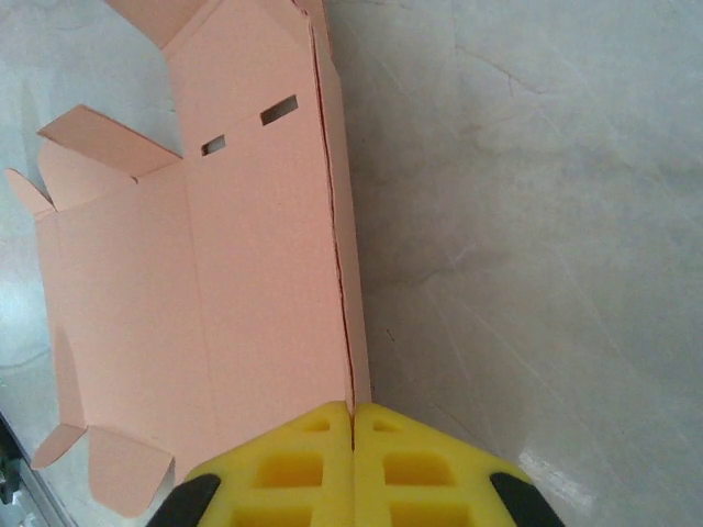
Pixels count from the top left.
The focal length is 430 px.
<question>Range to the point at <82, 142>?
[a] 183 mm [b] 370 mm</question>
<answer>a</answer>
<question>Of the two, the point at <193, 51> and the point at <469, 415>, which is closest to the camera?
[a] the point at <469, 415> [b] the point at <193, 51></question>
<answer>a</answer>
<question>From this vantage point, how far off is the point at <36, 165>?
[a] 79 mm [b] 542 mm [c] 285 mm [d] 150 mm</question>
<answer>c</answer>
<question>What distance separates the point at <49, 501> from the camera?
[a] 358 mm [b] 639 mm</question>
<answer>a</answer>
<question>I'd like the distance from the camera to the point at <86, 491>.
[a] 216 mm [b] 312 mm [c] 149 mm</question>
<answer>b</answer>
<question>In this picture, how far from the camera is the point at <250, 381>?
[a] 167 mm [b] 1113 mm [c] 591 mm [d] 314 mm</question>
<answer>a</answer>
